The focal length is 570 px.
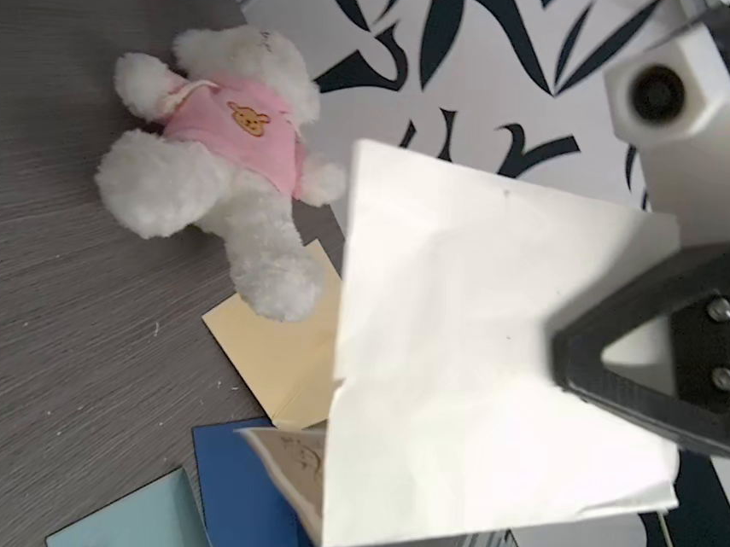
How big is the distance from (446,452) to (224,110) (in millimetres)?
426

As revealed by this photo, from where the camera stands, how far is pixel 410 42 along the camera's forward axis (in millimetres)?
717

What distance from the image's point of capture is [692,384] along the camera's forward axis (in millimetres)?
186

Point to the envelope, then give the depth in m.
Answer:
(466,357), 0.156 m

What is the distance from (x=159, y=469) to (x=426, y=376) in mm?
341

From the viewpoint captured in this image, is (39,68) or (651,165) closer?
(651,165)

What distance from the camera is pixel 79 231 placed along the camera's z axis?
1.439 feet

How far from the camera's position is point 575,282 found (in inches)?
6.92

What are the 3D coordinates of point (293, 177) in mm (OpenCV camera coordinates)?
(-69, -87, 549)

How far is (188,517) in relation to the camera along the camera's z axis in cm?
42.6

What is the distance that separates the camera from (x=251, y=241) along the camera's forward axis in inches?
18.20

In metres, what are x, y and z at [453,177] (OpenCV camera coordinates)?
(0.025, -0.025, 0.160)

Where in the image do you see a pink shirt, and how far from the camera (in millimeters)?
(241, 138), 504 millimeters

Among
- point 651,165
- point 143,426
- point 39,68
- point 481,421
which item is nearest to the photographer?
point 481,421

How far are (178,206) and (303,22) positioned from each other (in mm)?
447

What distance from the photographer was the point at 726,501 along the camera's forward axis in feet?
2.35

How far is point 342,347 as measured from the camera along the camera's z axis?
0.459ft

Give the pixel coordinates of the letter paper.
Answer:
(297,468)

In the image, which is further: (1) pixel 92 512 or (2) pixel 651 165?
(1) pixel 92 512
